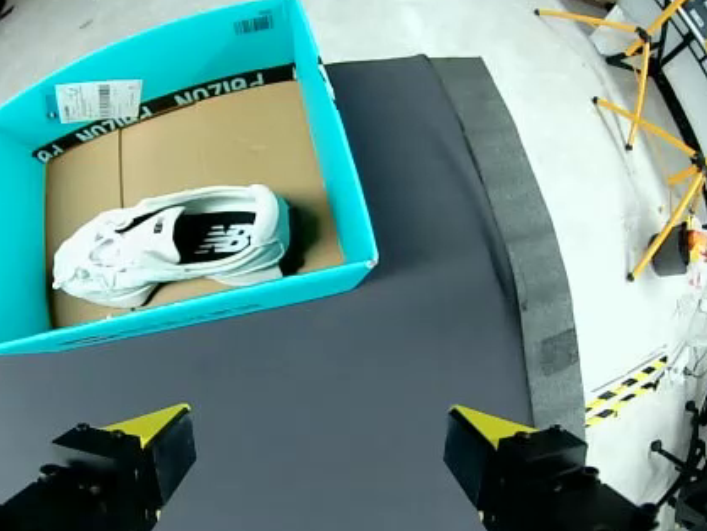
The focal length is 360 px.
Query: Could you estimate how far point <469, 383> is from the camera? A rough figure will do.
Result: 38cm
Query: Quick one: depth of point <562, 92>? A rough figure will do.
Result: 143cm
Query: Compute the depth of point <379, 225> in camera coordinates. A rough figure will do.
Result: 40cm
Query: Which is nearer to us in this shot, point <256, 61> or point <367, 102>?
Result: point <256, 61>
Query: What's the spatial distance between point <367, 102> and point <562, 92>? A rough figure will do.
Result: 161cm
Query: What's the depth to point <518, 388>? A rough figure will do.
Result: 39cm
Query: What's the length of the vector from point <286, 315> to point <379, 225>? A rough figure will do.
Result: 14cm
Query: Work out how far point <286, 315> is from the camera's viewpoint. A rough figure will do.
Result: 37cm
